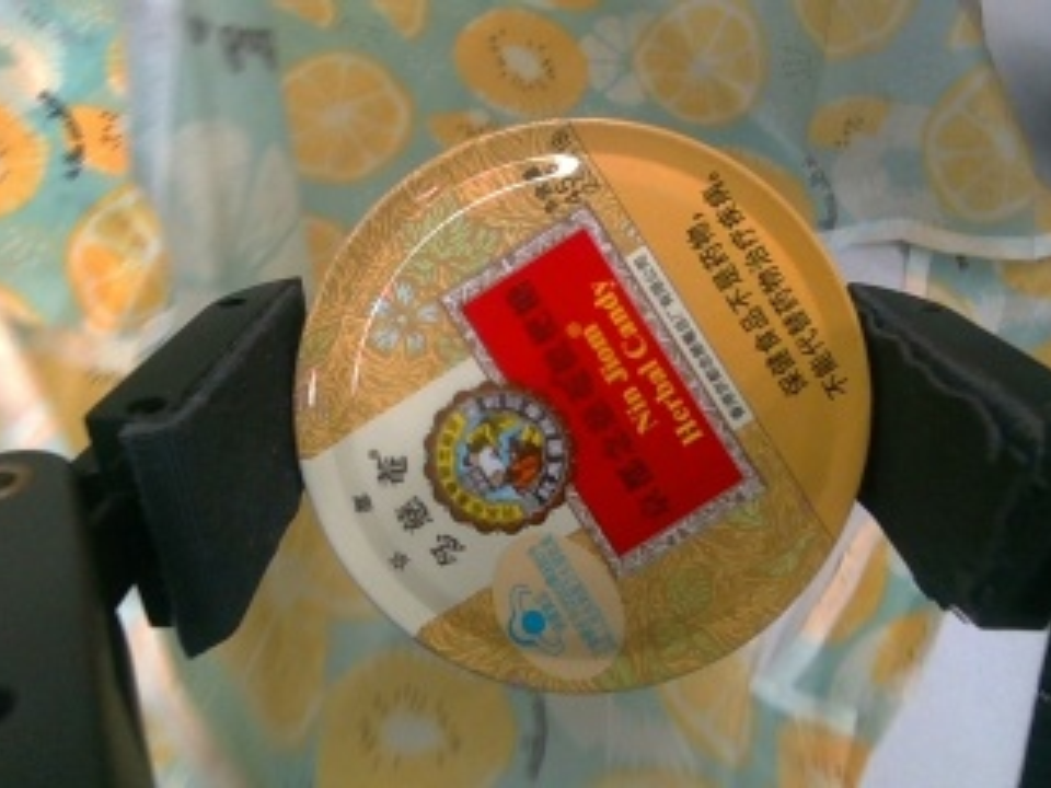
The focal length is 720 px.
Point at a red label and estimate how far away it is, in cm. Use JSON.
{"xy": [559, 323], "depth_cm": 7.9}
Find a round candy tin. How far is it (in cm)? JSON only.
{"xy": [582, 405], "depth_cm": 7.9}
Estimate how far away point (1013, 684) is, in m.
0.21
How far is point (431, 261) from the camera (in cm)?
7.9
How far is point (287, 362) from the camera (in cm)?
8.7
